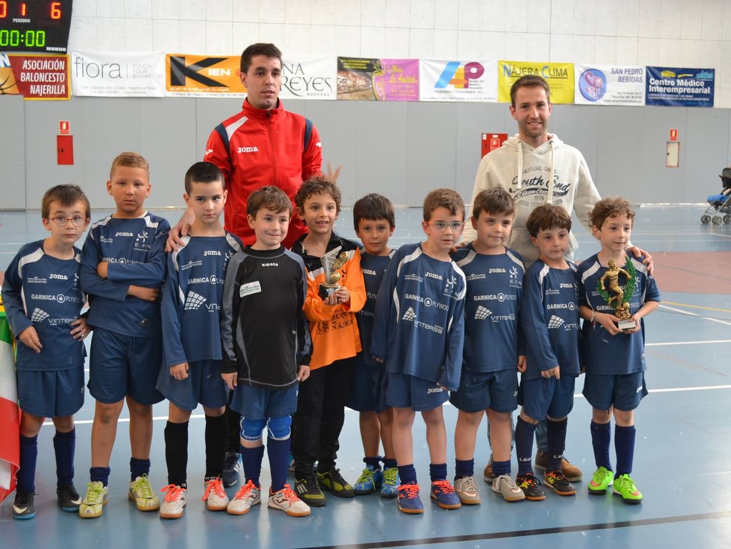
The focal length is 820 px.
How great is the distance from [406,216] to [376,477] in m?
14.9

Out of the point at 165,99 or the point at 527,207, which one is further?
the point at 165,99

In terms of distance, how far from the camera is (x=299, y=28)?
20248mm

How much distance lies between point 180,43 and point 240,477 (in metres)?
17.1

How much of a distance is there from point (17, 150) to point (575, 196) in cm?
1756

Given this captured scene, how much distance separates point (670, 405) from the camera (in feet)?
17.7

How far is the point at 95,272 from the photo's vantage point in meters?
3.74

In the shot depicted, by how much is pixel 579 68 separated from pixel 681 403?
17.9 m

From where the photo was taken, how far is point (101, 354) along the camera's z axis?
3.71 meters

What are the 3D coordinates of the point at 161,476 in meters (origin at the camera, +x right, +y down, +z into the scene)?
(-1.05, 1.03, 4.19)

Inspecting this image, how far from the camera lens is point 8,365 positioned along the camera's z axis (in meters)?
3.78

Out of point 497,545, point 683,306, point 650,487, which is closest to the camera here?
point 497,545

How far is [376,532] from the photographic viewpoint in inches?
139

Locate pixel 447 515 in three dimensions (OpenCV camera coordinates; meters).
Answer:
(0.37, 1.10, 3.73)

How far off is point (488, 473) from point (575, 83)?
63.6ft

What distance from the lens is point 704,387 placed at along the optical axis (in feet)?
19.1

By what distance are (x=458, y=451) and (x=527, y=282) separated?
2.89 ft

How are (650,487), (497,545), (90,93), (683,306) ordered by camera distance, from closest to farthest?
(497,545), (650,487), (683,306), (90,93)

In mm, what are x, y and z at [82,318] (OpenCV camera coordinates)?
(-1305, 204, 3773)

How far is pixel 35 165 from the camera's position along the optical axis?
19.4m

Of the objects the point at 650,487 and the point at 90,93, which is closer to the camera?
the point at 650,487

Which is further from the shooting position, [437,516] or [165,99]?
[165,99]

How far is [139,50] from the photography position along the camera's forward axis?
1932 cm
